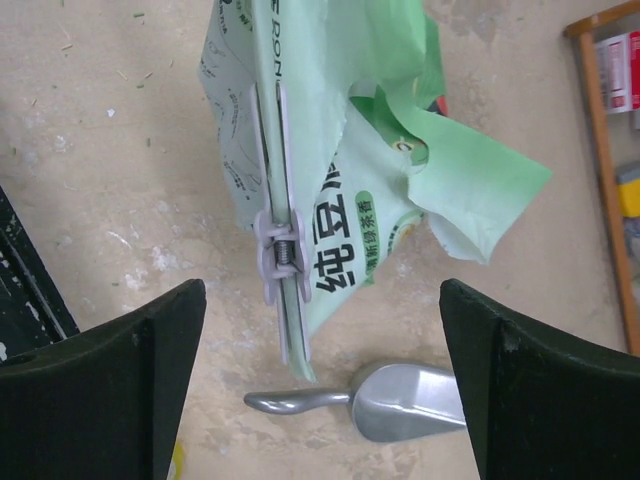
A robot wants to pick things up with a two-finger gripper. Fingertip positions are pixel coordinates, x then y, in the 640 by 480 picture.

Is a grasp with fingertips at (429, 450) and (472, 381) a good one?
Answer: No

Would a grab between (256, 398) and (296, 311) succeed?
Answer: No

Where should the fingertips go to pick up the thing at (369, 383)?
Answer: [[347, 428], [371, 344]]

